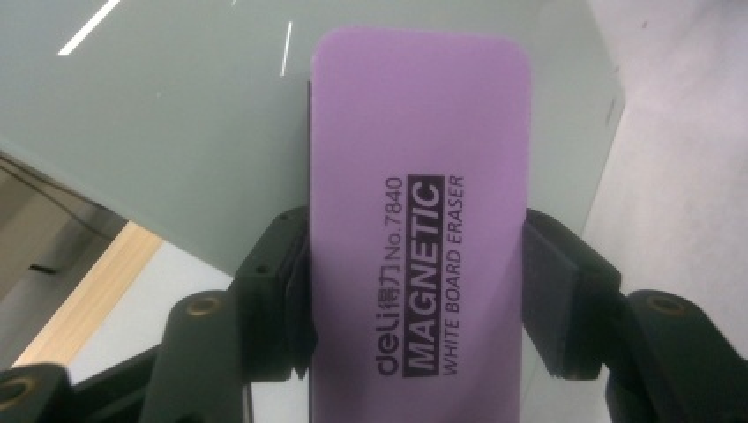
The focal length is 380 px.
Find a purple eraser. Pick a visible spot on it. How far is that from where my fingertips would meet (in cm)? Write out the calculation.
Where the fingertips would meet: at (406, 237), depth ≈ 11.4 cm
Purple eraser: at (422, 92), depth ≈ 7.8 cm
Forward = object depth − fingertip depth = 7.8 − 11.4 = -3.6 cm
Right of the fingertips ≈ 0.0 cm
Down from the fingertips ≈ -3.2 cm
Distance = √(forward² + right² + down²) = √((-3.6)² + 0.0² + (-3.2)²) = 4.8 cm
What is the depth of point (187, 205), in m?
0.105
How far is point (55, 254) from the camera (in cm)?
144.5
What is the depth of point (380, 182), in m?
0.077
